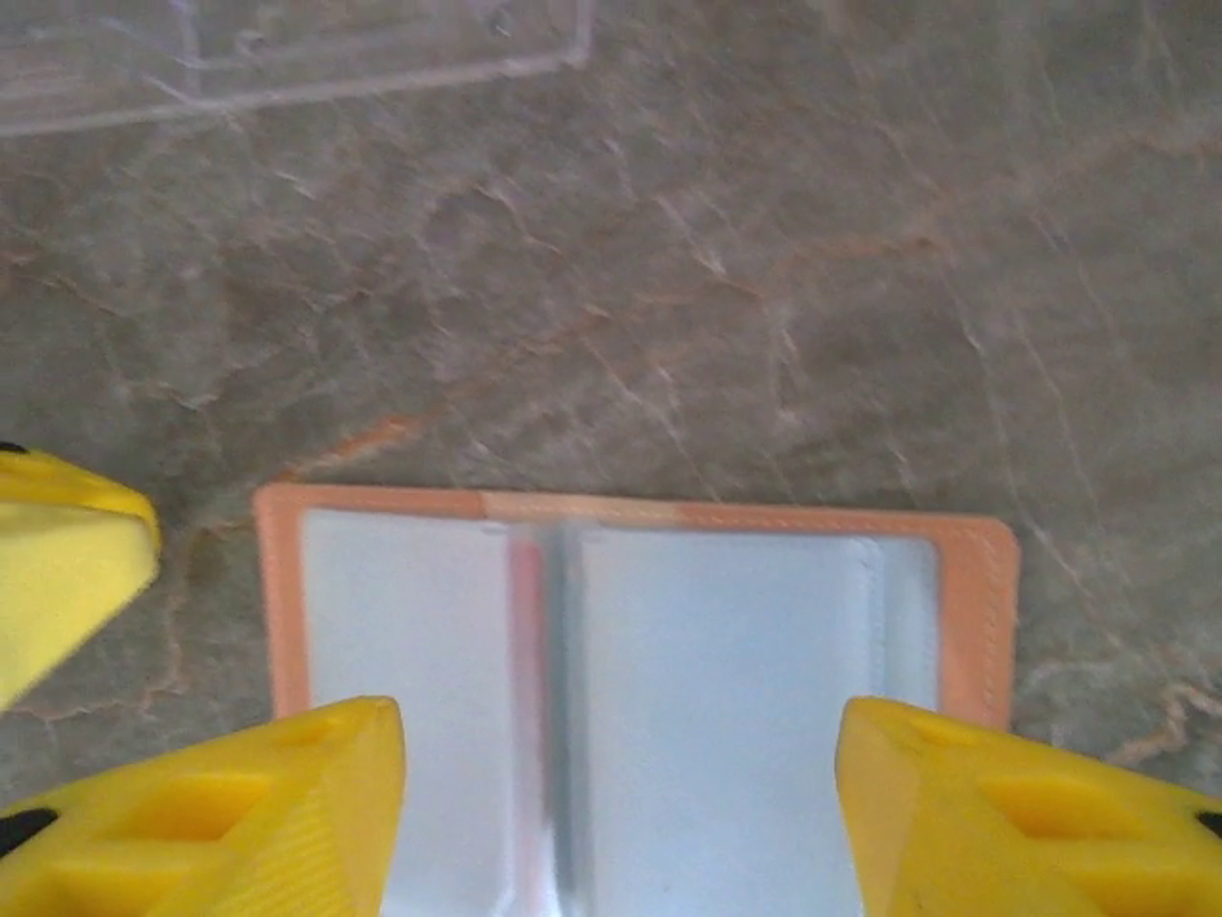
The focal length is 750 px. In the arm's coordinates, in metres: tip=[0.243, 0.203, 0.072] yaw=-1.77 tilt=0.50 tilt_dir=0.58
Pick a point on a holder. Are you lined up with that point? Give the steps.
Holder: at (745, 633)
Where the gripper would land: (725, 605)
Offset right in the image ≈ 0.004 m
Offset up in the image ≈ -0.004 m
Image right, in the arm's axes = (cos(yaw), sin(yaw)) = (cos(-1.77), sin(-1.77)) = (-0.198, -0.980)
Image up, in the arm's axes = (-sin(yaw), cos(yaw)) = (0.980, -0.198)
Move = offset right · image right + offset up · image up = 0.004 · (-0.198, -0.980) + (-0.004) · (0.980, -0.198) = (-0.005, -0.003) m
Target = tip + move = (0.243, 0.203) + (-0.005, -0.003) = (0.238, 0.200) m
Distance to move = √((-0.005)² + (-0.003)²) = 0.006 m
Lined up (within 0.02 m)? 0.006 < 0.02, so yes
